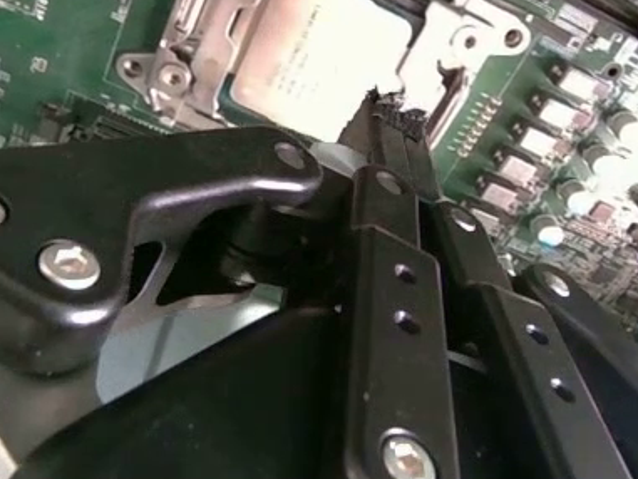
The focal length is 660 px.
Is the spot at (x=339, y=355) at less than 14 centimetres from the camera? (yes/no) yes
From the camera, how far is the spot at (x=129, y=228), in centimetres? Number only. 8.1
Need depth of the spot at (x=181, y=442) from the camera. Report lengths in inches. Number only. 2.6
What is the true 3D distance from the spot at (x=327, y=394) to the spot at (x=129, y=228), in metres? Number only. 0.031
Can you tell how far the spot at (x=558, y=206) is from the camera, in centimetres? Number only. 21.3
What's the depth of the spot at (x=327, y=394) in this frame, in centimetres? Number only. 7.8
